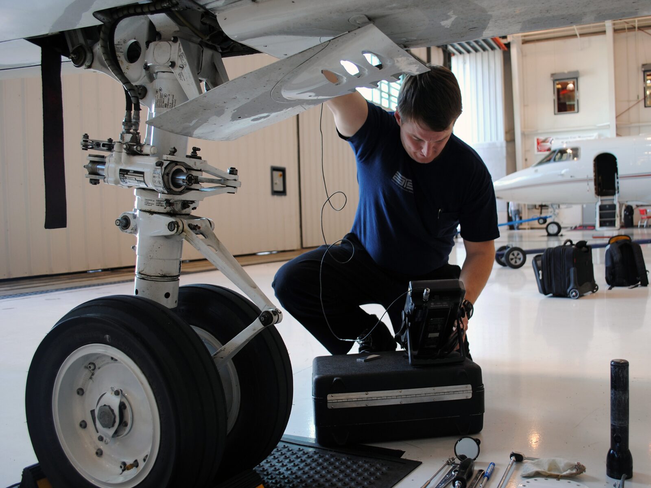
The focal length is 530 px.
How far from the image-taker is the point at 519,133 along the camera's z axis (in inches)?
685

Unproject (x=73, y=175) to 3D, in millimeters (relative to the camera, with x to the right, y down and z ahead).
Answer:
(-3067, -833, 6414)

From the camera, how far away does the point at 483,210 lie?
1951mm

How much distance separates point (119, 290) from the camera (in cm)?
479

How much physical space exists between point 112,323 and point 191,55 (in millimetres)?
666

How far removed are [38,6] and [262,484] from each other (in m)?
1.20

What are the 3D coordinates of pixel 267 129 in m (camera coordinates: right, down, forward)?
(-1.05, -2.07, 9.59)

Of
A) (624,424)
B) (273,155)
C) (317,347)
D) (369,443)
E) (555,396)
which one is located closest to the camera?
(624,424)

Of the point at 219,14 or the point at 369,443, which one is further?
the point at 369,443

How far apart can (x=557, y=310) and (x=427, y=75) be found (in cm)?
262

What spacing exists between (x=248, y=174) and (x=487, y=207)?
24.5 ft

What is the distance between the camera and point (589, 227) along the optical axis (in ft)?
53.1

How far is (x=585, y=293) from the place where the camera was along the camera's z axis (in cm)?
427

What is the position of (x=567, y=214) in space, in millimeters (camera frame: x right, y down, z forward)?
(8318, -999, 18125)

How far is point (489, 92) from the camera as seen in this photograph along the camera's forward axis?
58.0ft

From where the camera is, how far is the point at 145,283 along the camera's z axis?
123 cm

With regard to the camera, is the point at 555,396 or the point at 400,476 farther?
the point at 555,396

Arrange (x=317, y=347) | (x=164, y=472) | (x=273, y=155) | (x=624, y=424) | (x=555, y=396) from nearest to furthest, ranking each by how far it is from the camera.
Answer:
(x=164, y=472) < (x=624, y=424) < (x=555, y=396) < (x=317, y=347) < (x=273, y=155)

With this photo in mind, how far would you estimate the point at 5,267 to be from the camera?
5750mm

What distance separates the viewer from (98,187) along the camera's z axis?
675 cm

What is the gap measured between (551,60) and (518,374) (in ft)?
59.6

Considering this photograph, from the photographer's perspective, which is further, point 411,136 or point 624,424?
point 411,136

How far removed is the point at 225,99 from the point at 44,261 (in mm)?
5815
